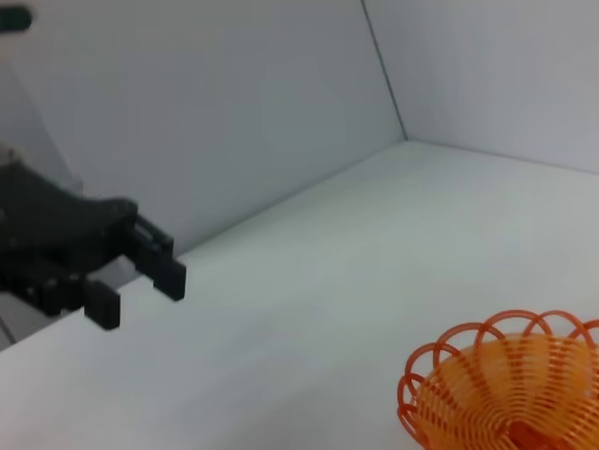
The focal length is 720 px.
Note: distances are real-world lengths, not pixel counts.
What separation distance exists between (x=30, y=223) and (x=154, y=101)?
481 millimetres

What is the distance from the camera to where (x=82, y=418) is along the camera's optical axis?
23.15 inches

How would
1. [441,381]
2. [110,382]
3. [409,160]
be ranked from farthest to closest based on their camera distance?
[409,160]
[110,382]
[441,381]

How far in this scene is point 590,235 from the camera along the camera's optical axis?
0.549 m

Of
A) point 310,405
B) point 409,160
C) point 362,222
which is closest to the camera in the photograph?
point 310,405

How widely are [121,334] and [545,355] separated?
17.27 inches

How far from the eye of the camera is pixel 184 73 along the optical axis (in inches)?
31.69

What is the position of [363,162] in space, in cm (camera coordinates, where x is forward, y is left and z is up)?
(89.7, -8.0, 7.8)

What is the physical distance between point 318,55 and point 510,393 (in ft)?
1.805

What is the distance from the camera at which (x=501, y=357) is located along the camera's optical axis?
0.412 meters

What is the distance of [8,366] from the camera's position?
742 mm

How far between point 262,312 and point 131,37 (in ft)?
1.138

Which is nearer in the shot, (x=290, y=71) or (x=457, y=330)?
(x=457, y=330)

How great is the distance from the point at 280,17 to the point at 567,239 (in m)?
0.435

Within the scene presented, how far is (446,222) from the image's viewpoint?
0.659 m

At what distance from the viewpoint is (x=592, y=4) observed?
1.827ft

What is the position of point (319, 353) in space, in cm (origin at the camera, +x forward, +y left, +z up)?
(54.1, -1.5, -9.7)

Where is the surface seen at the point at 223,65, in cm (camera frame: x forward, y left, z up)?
(81.9, 8.6, 18.1)

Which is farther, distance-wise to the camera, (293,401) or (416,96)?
(416,96)

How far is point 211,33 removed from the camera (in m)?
0.806

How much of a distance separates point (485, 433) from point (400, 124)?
578 millimetres

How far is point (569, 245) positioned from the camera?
547 millimetres

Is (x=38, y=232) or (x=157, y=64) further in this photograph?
(x=157, y=64)
